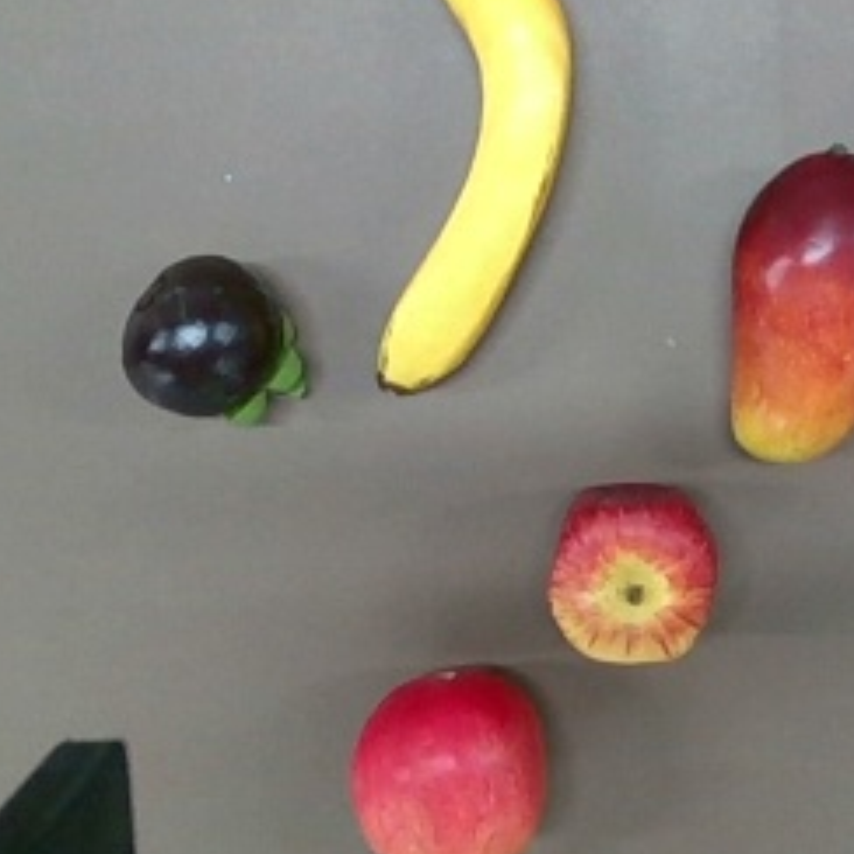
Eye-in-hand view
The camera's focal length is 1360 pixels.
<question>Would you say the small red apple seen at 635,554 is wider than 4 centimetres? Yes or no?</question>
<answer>Yes.</answer>
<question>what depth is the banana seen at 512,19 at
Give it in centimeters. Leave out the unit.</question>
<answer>51.0</answer>
